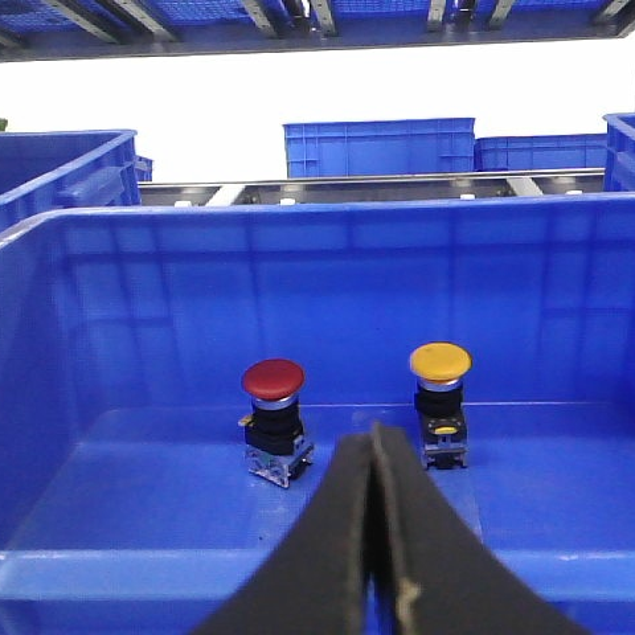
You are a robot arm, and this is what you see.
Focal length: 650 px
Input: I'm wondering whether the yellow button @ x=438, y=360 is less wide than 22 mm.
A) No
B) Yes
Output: A) No
